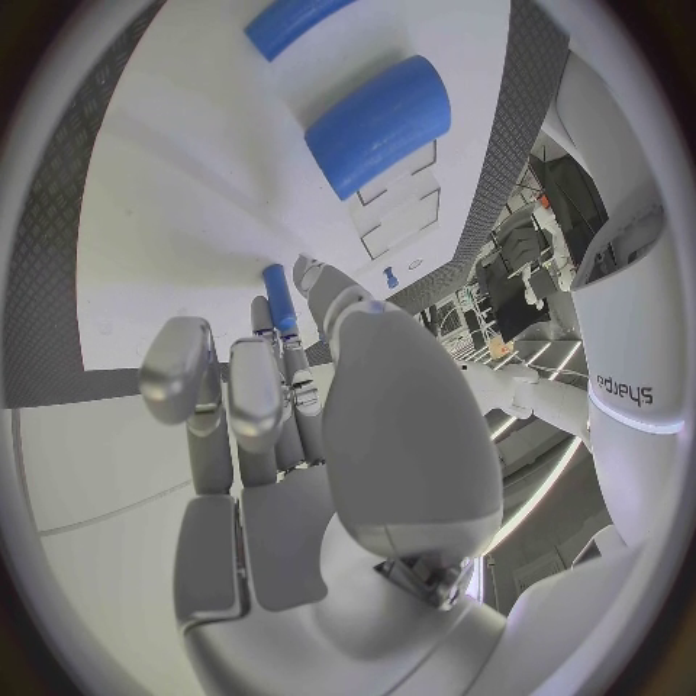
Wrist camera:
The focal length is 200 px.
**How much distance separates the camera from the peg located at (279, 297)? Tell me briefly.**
About 127 mm from the camera.

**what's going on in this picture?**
a grey and white robot hand reaches over a white surface with several blue pieces on it, and a robot arm and some equipment are visible off to the right.

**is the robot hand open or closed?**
it's partly closed, with the fingers curled forward.

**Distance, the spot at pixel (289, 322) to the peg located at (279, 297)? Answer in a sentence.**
The distance is about 15 mm.

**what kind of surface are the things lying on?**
they're on a smooth white surface with a dark textured border.

